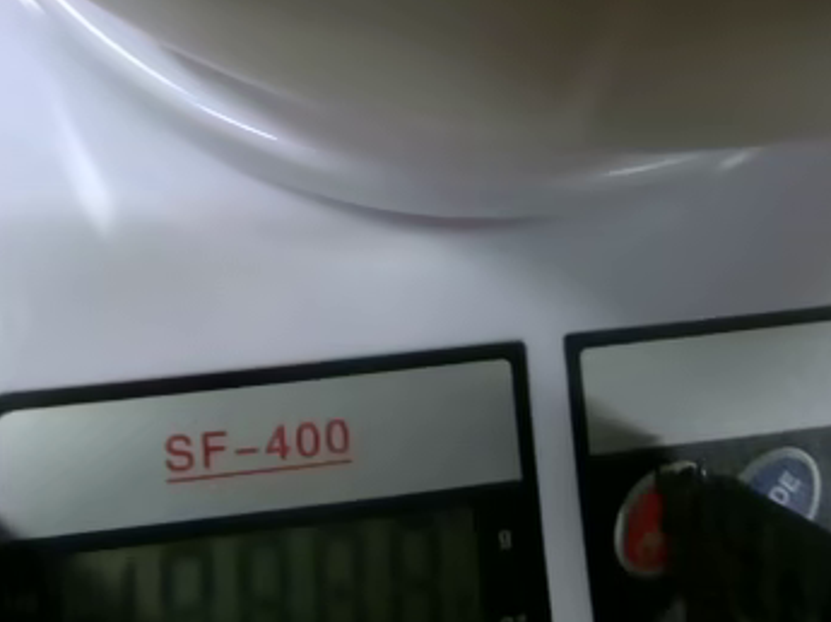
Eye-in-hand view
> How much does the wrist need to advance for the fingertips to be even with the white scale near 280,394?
0.6 cm.
